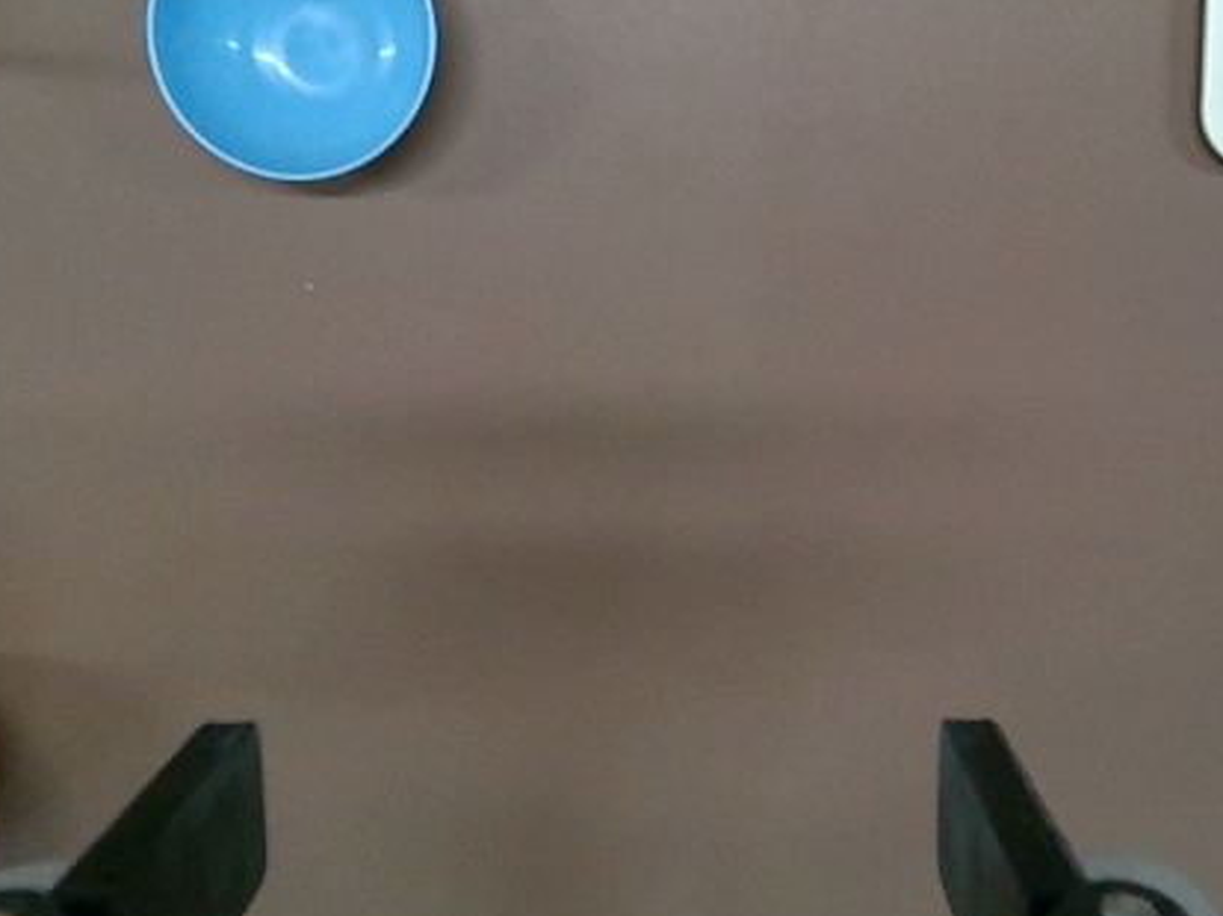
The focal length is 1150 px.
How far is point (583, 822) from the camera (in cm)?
64.6
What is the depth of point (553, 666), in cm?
63.2
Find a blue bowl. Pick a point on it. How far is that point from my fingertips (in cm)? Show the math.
Where the fingertips would meet: at (605, 744), depth ~ 16.4 cm
Blue bowl: at (293, 31), depth ~ 56.6 cm
Ahead = object depth - fingertip depth = 56.6 - 16.4 = 40.2 cm
Right of the fingertips ~ -18.0 cm
Down from the fingertips ~ -20.2 cm
Distance = sqrt(ahead**2 + right**2 + down**2) = sqrt(40.2**2 + (-18.0)**2 + (-20.2)**2) = 48.5 cm
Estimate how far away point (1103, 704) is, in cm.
64.4
